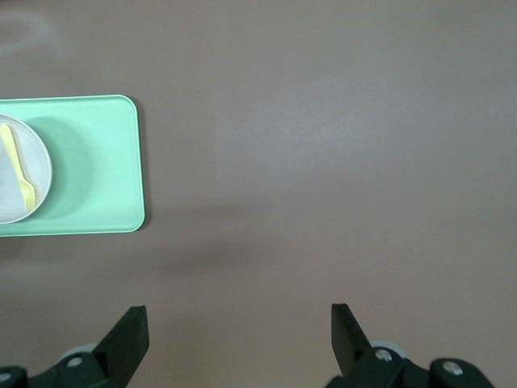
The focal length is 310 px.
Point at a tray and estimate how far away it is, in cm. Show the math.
Location: (89, 133)
Opposite edges: (67, 97), (72, 234)
Size in the image = √((72 − 67)² + (234 − 97)²) = 137 px
True size ≈ 26.8 cm
Distance from the camera = focal length × true size ÷ size in the image = 310 × 26.8 ÷ 137 = 60.6 cm
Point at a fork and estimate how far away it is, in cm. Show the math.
Location: (27, 190)
Opposite edges: (3, 123), (33, 208)
Size in the image = √((33 − 3)² + (208 − 123)²) = 90 px
True size ≈ 16.9 cm
Distance from the camera = focal length × true size ÷ size in the image = 310 × 16.9 ÷ 90 = 58.2 cm
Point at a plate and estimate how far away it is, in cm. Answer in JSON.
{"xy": [33, 153], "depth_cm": 60.5}
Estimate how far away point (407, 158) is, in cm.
60.9
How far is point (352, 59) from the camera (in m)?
0.59
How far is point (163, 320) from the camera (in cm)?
64.6
